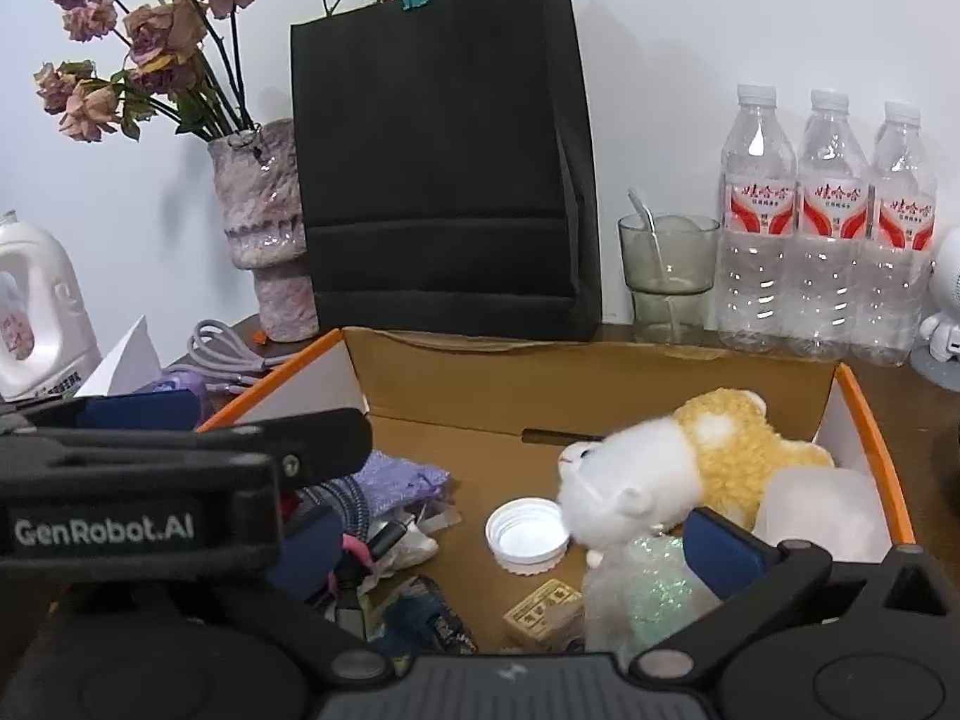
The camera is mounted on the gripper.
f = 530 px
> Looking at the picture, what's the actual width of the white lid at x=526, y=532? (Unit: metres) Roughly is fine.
Best guess: 0.04 metres.
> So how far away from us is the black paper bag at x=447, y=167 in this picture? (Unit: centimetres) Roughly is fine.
The camera is 38 centimetres from the black paper bag at x=447, y=167.
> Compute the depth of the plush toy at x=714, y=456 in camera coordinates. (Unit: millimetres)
229 millimetres, roughly.
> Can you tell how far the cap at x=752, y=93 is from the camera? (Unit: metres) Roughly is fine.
About 0.33 metres from the camera.
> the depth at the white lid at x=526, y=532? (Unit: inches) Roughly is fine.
I'd say 10 inches.
